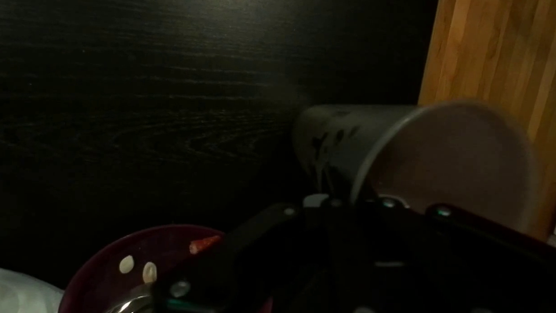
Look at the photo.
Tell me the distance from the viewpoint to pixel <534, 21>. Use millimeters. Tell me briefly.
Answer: About 1231 mm from the camera.
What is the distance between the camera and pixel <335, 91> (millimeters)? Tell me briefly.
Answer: 311 mm from the camera.
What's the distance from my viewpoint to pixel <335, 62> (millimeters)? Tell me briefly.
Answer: The camera is 303 mm from pixel <335, 62>.
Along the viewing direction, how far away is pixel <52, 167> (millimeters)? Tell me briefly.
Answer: Approximately 262 mm.
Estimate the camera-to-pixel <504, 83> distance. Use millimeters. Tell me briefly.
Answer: Depth: 1288 mm.
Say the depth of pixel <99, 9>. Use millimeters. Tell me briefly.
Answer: 241 mm.
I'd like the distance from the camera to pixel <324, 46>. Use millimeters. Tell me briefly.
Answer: Close to 295 mm.
